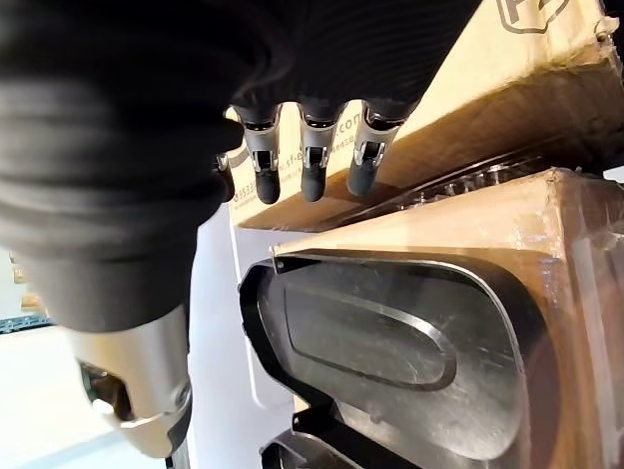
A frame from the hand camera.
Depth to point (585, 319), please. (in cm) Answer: Close to 16.1 cm.
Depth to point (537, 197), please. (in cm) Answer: Close to 16.0 cm.
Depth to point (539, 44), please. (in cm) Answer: Close to 13.4 cm.
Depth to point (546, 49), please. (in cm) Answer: Close to 13.3 cm.
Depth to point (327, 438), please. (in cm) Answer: Close to 25.0 cm.
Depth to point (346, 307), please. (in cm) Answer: Close to 27.1 cm.
